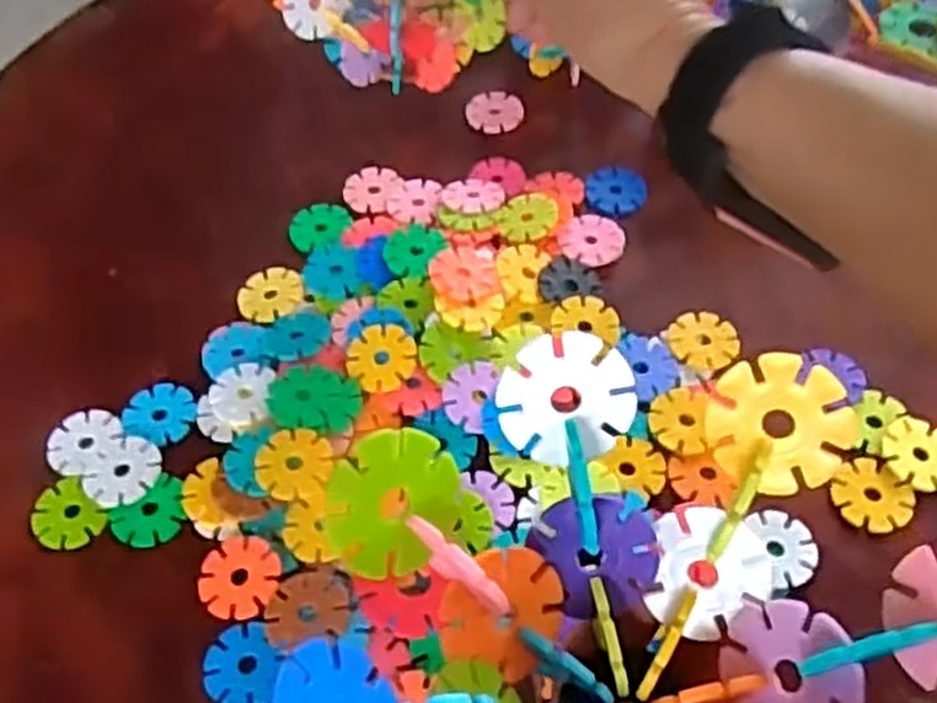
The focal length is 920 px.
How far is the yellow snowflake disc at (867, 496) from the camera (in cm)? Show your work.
Edges: (838, 471), (906, 526)
Physical span ≈ 3.6 cm
Span in pixels = √((906 - 838)² + (526 - 471)²) = 87 px
Distance = focal length × physical span / span in pixels = 920 × 3.6 / 87 = 38.1 cm
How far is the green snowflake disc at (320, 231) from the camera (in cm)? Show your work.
Edges: (289, 239), (349, 213)
Physical span ≈ 3.4 cm
Span in pixels = √((349 - 289)² + (239 - 213)²) = 65 px
Distance = focal length × physical span / span in pixels = 920 × 3.4 / 65 = 48.1 cm
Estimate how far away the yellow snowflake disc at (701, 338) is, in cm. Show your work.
Edges: (681, 314), (727, 366)
Physical span ≈ 3.1 cm
Span in pixels = √((727 - 681)² + (366 - 314)²) = 69 px
Distance = focal length × physical span / span in pixels = 920 × 3.1 / 69 = 41.3 cm
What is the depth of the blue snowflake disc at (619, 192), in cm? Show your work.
Edges: (584, 191), (647, 191)
Physical span ≈ 3.3 cm
Span in pixels = 647 - 584 = 63 px
Distance = focal length × physical span / span in pixels = 920 × 3.3 / 63 = 48.2 cm
